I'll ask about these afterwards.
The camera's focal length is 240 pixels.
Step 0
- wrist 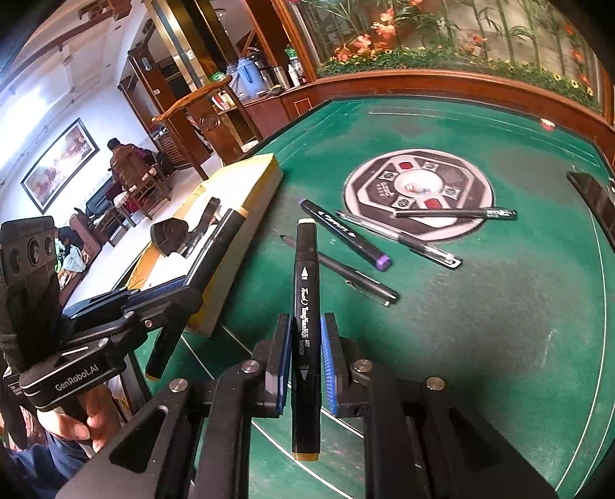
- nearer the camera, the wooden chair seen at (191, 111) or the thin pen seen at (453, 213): The thin pen.
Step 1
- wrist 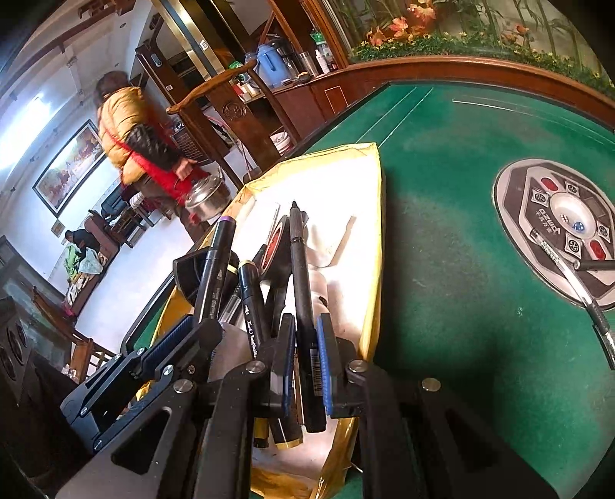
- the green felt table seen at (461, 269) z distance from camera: 14.9 cm.
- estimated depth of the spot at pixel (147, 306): 28.2 cm.
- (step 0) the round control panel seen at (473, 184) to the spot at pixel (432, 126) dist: 20.0 cm.
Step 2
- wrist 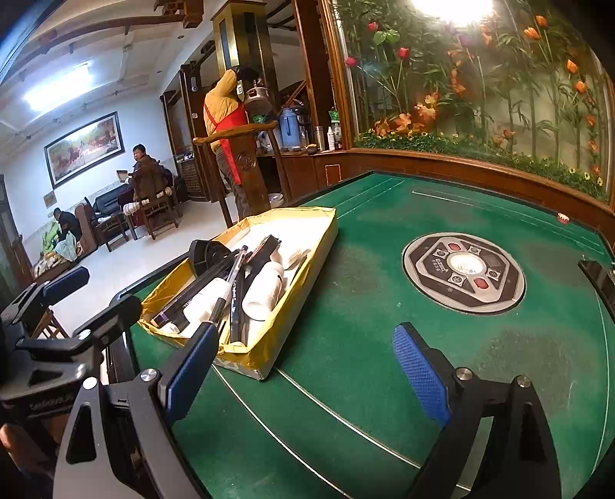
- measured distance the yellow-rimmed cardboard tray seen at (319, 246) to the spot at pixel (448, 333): 18.2 cm.
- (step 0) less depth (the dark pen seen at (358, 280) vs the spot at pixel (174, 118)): The dark pen seen at (358, 280).
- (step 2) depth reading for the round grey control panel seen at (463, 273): 26.5 cm.
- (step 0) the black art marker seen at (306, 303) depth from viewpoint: 12.4 cm.
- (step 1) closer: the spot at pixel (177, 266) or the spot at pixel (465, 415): The spot at pixel (465, 415).
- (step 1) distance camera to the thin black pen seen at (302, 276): 13.9 cm.
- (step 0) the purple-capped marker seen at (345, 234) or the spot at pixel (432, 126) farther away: The spot at pixel (432, 126).
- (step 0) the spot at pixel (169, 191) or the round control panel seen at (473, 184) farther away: The spot at pixel (169, 191).
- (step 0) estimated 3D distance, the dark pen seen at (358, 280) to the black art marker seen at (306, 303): 8.8 cm.
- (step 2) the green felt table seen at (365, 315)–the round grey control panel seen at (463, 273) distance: 15.4 cm.
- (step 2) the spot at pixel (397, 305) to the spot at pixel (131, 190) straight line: 366.7 cm.
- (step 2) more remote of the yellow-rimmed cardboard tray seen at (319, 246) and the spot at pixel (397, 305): The yellow-rimmed cardboard tray seen at (319, 246).
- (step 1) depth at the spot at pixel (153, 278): 200.7 cm.
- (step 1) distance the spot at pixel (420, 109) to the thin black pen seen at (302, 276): 39.5 cm.
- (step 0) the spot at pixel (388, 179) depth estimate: 28.6 cm.
